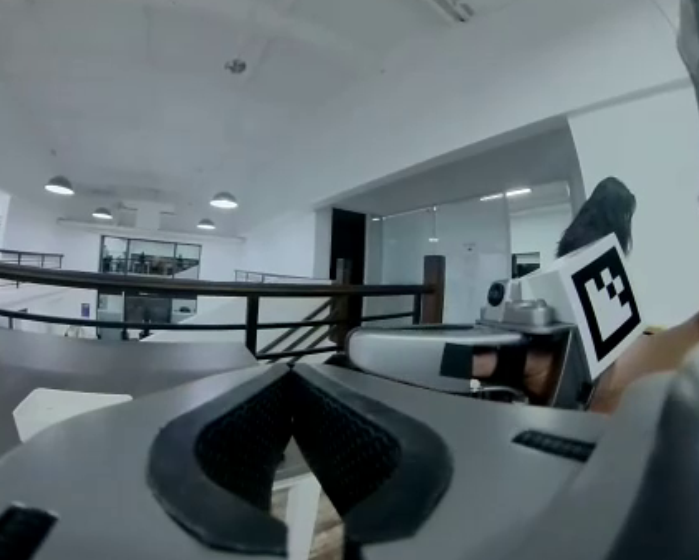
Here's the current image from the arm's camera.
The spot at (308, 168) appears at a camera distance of 3.73m.
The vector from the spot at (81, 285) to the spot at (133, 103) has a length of 3.70m.
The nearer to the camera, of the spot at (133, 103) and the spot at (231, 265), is the spot at (133, 103).
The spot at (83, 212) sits 3.71m from the camera.
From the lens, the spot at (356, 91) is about 2.77m away.
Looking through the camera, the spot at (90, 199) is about 3.75m away.
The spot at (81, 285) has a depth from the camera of 0.71m.
